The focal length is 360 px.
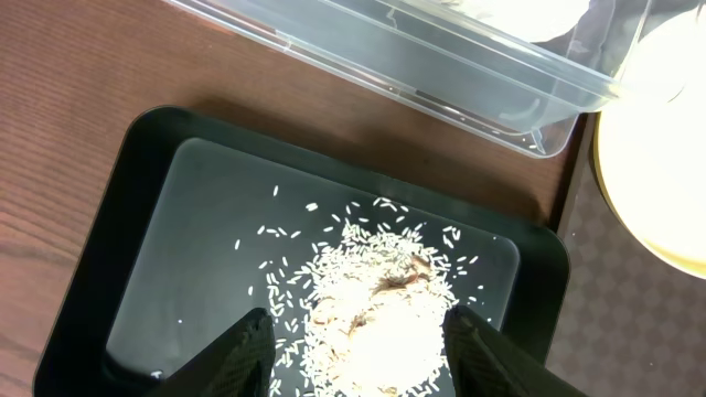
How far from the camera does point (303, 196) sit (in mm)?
243

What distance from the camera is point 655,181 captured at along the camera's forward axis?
0.256m

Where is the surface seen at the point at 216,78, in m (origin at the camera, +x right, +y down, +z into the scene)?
(-0.096, -0.084, 0.247)

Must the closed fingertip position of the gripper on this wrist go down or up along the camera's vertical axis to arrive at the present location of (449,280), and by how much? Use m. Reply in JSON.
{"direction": "down", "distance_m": 0.022}

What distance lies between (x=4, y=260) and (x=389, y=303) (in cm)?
25.3

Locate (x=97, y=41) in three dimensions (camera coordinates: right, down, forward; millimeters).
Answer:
(-178, -109, 245)

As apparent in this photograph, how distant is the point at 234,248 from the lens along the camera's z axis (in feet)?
0.783

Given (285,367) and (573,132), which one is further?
(573,132)

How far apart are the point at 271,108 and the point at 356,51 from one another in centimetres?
7.0

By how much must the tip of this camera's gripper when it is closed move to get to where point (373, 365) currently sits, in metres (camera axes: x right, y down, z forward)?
(0.012, 0.074, 0.136)

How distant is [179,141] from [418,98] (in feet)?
0.541

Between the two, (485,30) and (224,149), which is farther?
(224,149)

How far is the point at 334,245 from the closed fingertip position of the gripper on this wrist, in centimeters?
14.7

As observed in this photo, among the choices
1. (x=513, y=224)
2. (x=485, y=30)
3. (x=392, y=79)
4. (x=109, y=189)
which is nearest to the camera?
(x=485, y=30)

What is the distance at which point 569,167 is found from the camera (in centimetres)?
25.5

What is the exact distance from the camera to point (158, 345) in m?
0.233

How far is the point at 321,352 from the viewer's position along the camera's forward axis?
0.235 meters

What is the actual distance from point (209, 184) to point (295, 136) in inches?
2.61

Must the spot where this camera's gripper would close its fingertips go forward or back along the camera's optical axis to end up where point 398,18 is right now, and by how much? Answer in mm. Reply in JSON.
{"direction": "forward", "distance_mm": 67}

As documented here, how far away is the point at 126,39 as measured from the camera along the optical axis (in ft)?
0.806

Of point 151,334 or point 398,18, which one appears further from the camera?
point 151,334

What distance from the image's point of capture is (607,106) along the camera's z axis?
0.170 meters

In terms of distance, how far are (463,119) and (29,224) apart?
301mm

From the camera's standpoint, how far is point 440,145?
25.2cm

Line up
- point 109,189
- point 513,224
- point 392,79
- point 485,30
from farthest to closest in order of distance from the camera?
point 392,79 → point 513,224 → point 109,189 → point 485,30

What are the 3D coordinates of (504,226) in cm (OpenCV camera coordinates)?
(9.7, 1.8, 23.3)

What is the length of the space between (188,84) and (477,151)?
20.7 cm
